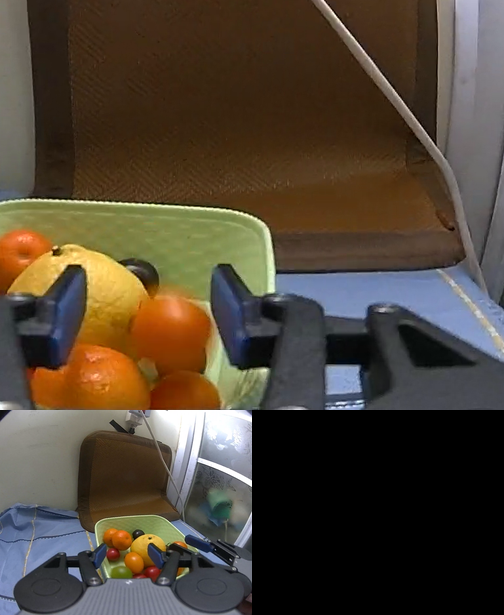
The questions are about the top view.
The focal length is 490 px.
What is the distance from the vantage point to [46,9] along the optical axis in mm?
371

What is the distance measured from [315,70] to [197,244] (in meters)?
0.223

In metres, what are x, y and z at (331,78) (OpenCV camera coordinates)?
(0.076, -0.113, 0.435)

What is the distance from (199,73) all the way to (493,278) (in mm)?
364

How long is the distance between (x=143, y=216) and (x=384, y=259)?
17.5cm

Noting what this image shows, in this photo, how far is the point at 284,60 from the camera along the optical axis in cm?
42.0

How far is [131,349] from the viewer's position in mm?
185

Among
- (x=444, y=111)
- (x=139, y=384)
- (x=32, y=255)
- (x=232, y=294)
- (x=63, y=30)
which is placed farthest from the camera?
(x=444, y=111)

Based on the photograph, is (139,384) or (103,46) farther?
(103,46)

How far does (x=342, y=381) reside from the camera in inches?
8.75

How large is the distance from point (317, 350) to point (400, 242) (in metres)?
0.298

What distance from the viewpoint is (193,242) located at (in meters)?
0.283

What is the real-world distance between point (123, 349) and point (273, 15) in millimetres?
319

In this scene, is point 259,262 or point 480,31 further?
point 480,31

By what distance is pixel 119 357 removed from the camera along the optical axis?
16.1cm

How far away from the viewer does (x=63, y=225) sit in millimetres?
284

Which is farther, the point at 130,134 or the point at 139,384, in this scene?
the point at 130,134

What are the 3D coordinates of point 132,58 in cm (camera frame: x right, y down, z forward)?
(-10.1, -12.6, 39.8)

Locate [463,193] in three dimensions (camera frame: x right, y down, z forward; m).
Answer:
(0.224, -0.007, 0.481)

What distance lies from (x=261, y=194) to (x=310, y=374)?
36.4 cm

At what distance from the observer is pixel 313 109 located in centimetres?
44.2

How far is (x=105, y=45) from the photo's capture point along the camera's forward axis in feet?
1.278

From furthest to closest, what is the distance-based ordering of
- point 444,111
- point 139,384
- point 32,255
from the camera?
point 444,111 > point 32,255 > point 139,384
